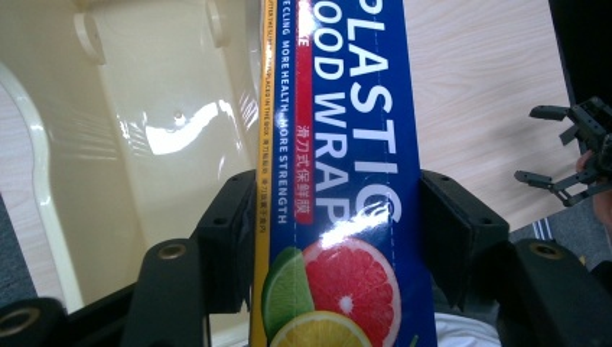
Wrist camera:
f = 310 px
From this vantage point, how far off is the spot at pixel [273, 77]?
(A) 2.4 cm
(B) 4.8 cm
(C) 9.7 cm
C
What depth would a depth sensor at the camera report for the spot at pixel [588, 314]?
(A) 2.9 cm
(B) 8.7 cm
(C) 5.0 cm
C
How far does the camera sit from the spot at pixel [248, 112]?
(A) 15.3 cm
(B) 24.4 cm
(C) 39.0 cm
(D) 9.6 cm
C
Work out which of the spot at pixel [263, 258] and the spot at pixel [238, 52] is closer to the camera.
(A) the spot at pixel [238, 52]
(B) the spot at pixel [263, 258]
B
Using depth, how far is the spot at pixel [127, 168] from the spot at pixel [273, 77]?
(A) 31.1 cm
(B) 15.2 cm
A
From this vantage point, how far off is the spot at pixel [127, 168]?
(A) 34.4 cm
(B) 15.9 cm
A
Camera distance of the spot at pixel [130, 60]?
(A) 56.4 cm
(B) 21.6 cm
(C) 34.9 cm
(D) 13.4 cm
C
How far is the spot at pixel [238, 52] away from the spot at pixel [130, 60]?
(A) 12.2 cm
(B) 5.0 cm
(C) 7.8 cm
A
